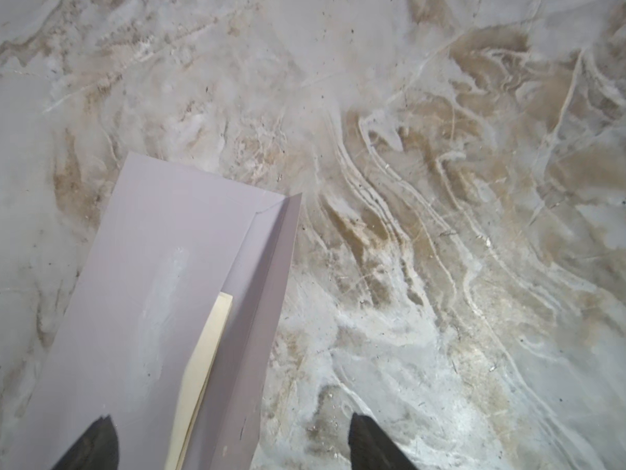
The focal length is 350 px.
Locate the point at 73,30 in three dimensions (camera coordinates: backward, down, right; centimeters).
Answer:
(-22.9, -14.3, -17.7)

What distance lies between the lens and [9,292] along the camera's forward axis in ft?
0.600

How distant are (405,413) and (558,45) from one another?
0.219 metres

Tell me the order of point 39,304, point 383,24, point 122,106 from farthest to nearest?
point 383,24 > point 122,106 > point 39,304

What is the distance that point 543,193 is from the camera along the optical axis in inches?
8.84

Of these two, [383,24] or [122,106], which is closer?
[122,106]

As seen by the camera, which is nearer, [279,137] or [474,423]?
[474,423]

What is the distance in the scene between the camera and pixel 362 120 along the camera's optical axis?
0.227 meters

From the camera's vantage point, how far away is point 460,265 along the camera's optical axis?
0.211 m

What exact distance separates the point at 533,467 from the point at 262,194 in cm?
18.4

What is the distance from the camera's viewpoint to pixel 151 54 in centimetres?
22.9

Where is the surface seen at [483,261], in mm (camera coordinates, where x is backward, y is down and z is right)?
(-213, 14, 87)

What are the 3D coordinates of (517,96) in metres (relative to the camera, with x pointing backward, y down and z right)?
(-0.238, -0.075, 0.115)

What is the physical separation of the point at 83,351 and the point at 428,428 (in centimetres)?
19.1

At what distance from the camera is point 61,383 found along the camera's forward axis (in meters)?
0.175

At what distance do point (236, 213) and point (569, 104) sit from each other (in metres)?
0.199

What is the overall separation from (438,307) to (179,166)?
16.9 centimetres

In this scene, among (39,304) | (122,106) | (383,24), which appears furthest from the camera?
(383,24)

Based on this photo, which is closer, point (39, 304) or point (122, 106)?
point (39, 304)

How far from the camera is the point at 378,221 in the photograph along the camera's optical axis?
213mm

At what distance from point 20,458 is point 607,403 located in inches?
12.07

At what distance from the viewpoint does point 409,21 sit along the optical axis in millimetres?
246

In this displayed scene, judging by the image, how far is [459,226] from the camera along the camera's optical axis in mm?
216
